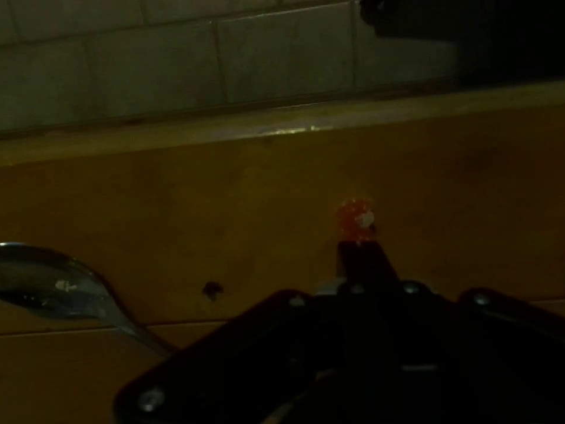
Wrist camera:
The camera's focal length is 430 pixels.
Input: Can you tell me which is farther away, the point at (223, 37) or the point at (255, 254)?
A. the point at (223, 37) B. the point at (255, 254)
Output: A
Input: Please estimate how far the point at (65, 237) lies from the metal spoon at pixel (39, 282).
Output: 2.1 centimeters.
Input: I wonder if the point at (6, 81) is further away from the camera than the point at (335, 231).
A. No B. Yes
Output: B
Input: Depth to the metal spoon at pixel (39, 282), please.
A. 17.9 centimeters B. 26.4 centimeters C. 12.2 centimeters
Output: A
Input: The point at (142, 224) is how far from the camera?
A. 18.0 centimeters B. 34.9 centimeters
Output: A
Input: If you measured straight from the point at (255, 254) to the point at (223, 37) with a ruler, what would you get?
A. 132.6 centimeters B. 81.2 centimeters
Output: B
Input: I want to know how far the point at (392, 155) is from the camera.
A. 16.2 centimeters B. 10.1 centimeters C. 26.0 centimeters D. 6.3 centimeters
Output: A
